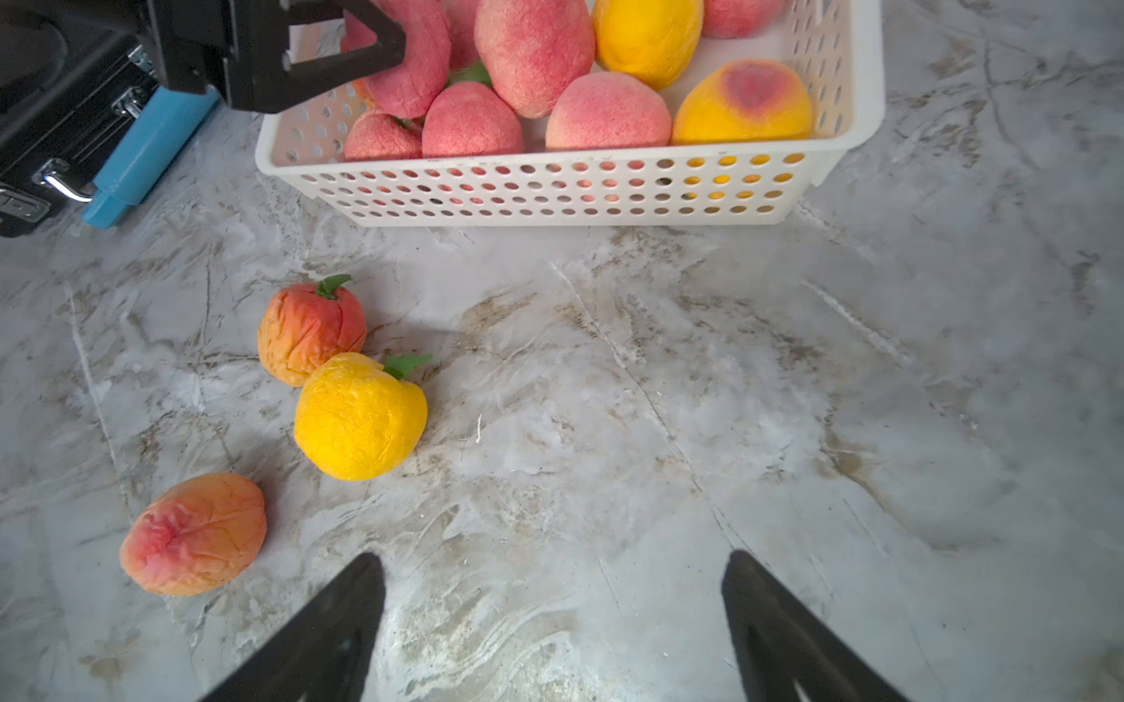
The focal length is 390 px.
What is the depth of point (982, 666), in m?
0.186
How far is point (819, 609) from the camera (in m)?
0.204
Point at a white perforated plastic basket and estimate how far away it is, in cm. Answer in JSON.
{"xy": [723, 183], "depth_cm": 21.0}
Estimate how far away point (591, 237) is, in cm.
27.5
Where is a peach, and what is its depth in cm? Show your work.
Location: (193, 542)
Opposite edges: (163, 494), (232, 580)
Apparent span = sqrt((232 - 163)^2 + (580 - 494)^2) = 110 px
Physical span ≈ 6.4 cm
Depth = focal length * physical span / apparent span = 390 * 6.4 / 110 = 22.7 cm
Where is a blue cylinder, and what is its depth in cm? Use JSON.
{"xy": [173, 113], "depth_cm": 36.3}
